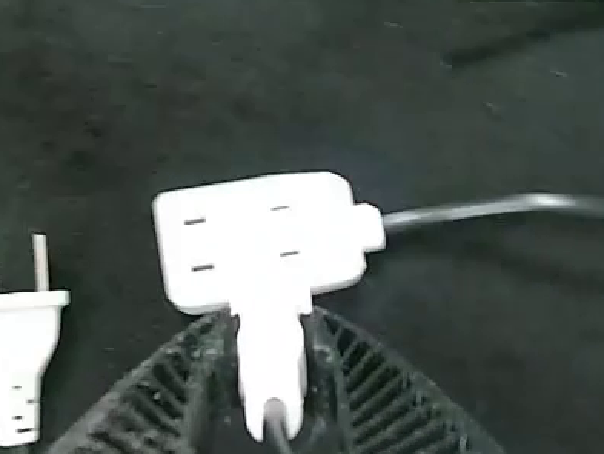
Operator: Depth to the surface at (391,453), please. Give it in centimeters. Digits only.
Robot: 9.4
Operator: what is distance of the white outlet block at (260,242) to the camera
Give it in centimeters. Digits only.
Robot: 15.6
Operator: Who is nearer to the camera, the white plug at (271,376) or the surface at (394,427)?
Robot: surface at (394,427)
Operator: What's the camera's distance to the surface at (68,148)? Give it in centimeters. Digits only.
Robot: 20.0
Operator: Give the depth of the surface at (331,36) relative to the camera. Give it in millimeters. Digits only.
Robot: 210
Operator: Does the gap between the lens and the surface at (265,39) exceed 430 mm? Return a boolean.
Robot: False
